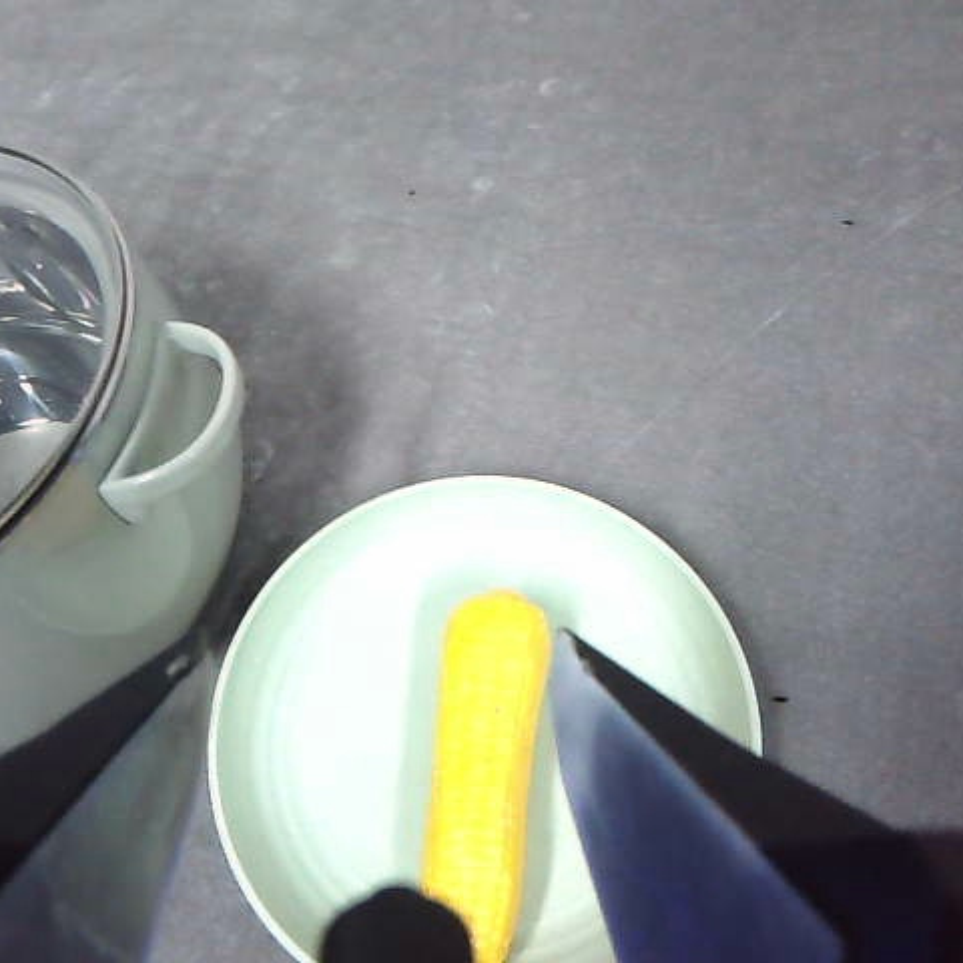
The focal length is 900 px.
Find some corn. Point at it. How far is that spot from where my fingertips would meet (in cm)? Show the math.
Where the fingertips would meet: at (382, 653), depth ≈ 13.4 cm
Corn: at (488, 755), depth ≈ 30.5 cm
Forward = object depth - fingertip depth = 30.5 - 13.4 = 17.1 cm
Right of the fingertips ≈ 3.6 cm
Down from the fingertips ≈ 6.7 cm
Distance = √(forward² + right² + down²) = √(17.1² + 3.6² + 6.7²) = 18.7 cm
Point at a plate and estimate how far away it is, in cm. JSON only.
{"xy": [326, 721], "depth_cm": 36.0}
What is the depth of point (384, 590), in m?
0.381
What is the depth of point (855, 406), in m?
0.388
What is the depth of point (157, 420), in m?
0.307
